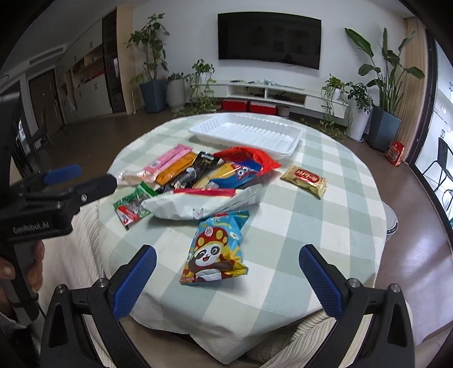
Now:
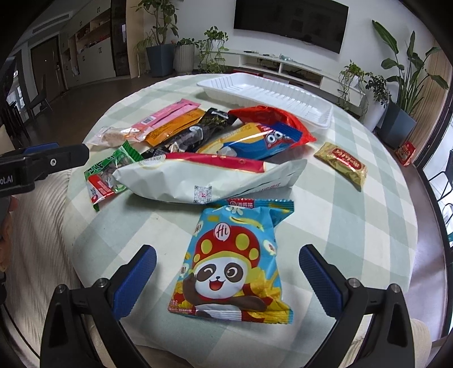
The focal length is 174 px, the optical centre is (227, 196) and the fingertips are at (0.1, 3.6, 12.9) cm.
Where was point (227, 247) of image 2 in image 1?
[212, 239]
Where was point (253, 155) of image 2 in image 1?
[230, 185]
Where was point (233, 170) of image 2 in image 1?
[216, 197]
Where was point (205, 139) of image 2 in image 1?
[198, 177]
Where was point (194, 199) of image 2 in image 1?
[193, 217]
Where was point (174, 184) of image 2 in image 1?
[180, 208]
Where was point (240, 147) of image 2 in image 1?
[221, 181]
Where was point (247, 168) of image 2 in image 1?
[225, 194]
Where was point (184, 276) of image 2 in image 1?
[189, 260]
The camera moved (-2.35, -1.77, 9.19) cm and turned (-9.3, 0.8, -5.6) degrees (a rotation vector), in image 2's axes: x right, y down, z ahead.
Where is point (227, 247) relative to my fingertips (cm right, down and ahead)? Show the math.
Same point in image 1: (212, 239)
Lens distortion: small
Without the rotation = (212, 239) rotated by (9.3, -0.8, 5.6) degrees = (207, 208)
Shift in y = 208 - 247 = -39 px
Pixels from centre = 208 - 196 = 12 px
Depth = (focal length * move down - pixels from centre * move ahead) / shift = (174 * (-1.77) - 12 * 9.19) / (-39) = (-307.98 - 110.28) / (-39) = -418.26 / (-39) = 10.7 cm
Right of the camera = (x - centre x) * depth / focal length = (227 - 227) * 10.7 / 174 = 0.0 cm
Down from the camera = (y - centre y) * depth / focal length = (247 - 196) * 10.7 / 174 = 3.1 cm
From the fingertips = (right, down, depth) - fingertips = (0.0, 3.1, 10.7) - (0.1, 3.6, 12.9) = (-0.1, -0.5, -2.2) cm
Would the fingertips close on that exact spot? yes
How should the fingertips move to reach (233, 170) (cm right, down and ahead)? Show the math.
Same point in image 1: (216, 197)
Lens distortion: small
Without the rotation = (216, 197) rotated by (9.3, -0.8, 5.6) degrees = (215, 167)
Shift in x = 215 - 233 = -18 px
Pixels from centre = 215 - 227 = -12 px
Depth = (focal length * move right - pixels from centre * move ahead) / shift = (174 * (-2.35) - (-12) * 9.19) / (-18) = (-408.9 - (-110.28)) / (-18) = -298.62 / (-18) = 16.6 cm
Right of the camera = (x - centre x) * depth / focal length = (233 - 227) * 16.6 / 174 = 0.6 cm
Down from the camera = (y - centre y) * depth / focal length = (170 - 196) * 16.6 / 174 = -2.5 cm
From the fingertips = (right, down, depth) - fingertips = (0.6, -2.5, 16.6) - (0.1, 3.6, 12.9) = (0.5, -6.1, 3.7) cm
Would the fingertips close on that exact spot? no
